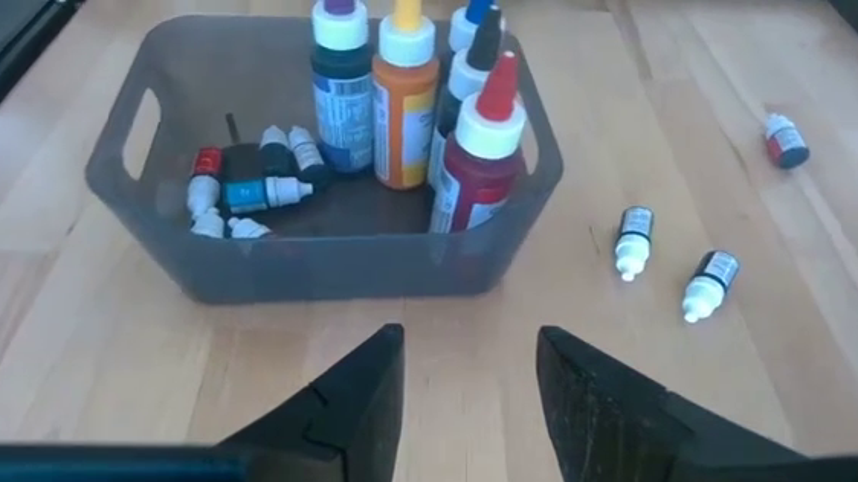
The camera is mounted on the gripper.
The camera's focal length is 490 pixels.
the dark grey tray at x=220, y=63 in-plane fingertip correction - left 124 mm and up 71 mm
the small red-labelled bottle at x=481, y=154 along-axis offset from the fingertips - 111 mm
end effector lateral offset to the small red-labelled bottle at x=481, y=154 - right 13 mm
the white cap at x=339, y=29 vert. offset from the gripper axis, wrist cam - up 83 mm
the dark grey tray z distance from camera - 269 mm
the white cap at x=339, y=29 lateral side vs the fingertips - left
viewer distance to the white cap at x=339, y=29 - 233 mm
